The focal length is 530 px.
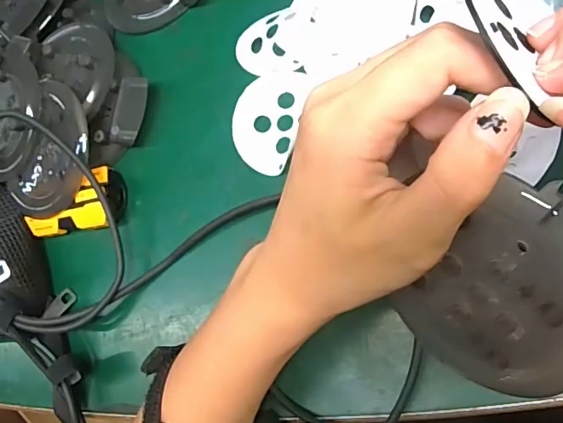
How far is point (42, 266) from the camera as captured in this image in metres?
0.341

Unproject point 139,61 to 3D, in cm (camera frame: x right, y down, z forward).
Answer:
(-10.3, -10.5, 34.9)

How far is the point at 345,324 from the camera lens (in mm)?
274

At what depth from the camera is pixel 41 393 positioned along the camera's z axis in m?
0.337

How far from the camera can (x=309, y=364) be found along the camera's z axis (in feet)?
0.907

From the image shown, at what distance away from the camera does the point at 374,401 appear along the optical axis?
256mm

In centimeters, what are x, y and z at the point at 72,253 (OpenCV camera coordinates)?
(-15.1, 2.7, 35.3)

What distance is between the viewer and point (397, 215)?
5.65 inches

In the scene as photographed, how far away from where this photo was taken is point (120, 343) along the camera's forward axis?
1.058ft

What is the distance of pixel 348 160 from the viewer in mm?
147

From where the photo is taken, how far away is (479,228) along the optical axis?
15.7 centimetres
